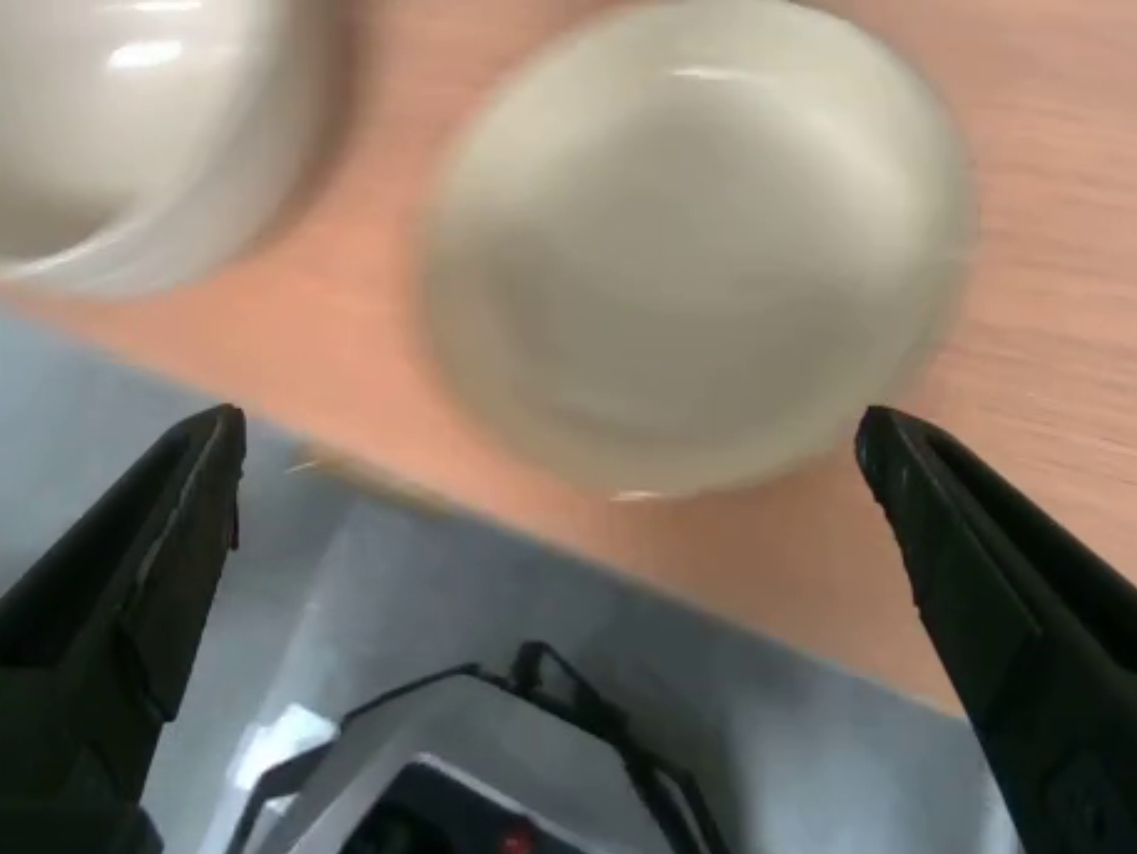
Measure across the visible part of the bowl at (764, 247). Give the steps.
Actual span: about 13.7 cm
Opposite edges: (424, 247), (969, 247)
Apparent span = 969 - 424 = 545 px
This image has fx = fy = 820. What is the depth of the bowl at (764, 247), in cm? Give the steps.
Distance = focal length * actual span / apparent span = 820 * 13.7 / 545 = 20.6 cm
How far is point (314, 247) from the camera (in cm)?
28.3
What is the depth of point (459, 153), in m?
0.234
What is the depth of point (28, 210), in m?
0.286
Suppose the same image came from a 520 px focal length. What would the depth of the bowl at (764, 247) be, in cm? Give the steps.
Distance = focal length * actual span / apparent span = 520 * 13.7 / 545 = 13.1 cm
